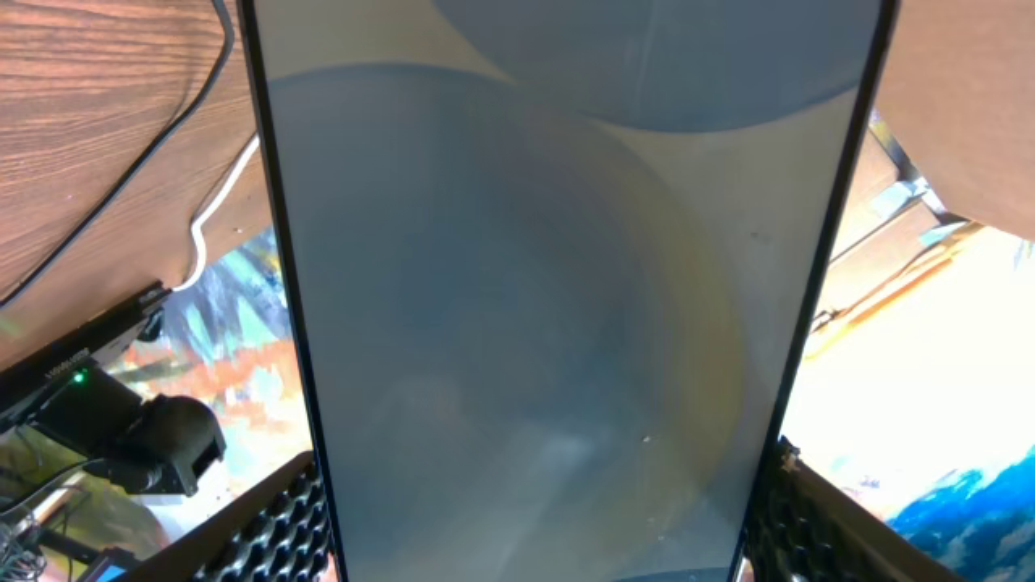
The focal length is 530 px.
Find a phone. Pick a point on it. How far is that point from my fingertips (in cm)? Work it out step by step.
Where the fingertips would meet: pixel (513, 477), depth ≈ 9.5 cm
Phone: pixel (558, 164), depth ≈ 6.6 cm
Forward = object depth − fingertip depth = 6.6 − 9.5 = -2.9 cm
Right of the fingertips ≈ 0.6 cm
Down from the fingertips ≈ -5.0 cm
Distance = √(forward² + right² + down²) = √((-2.9)² + 0.6² + (-5.0)²) = 5.8 cm
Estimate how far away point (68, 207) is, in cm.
33.0
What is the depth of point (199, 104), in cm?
35.9
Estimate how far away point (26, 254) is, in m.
0.330
